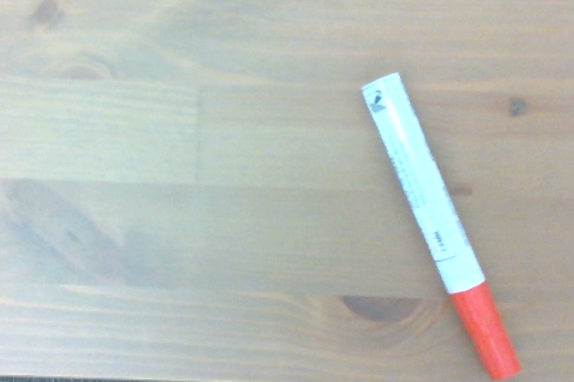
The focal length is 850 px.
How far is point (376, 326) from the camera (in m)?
0.363
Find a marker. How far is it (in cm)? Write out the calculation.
Location: (440, 221)
Opposite edges: (378, 80), (505, 378)
Span in pixels = sqrt((505 - 378)^2 + (378 - 80)^2) = 324 px
Real span ≈ 13.2 cm
Depth = focal length * real span / span in pixels = 850 * 13.2 / 324 = 34.6 cm
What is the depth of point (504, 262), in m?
0.363
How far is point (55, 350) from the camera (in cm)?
36.5
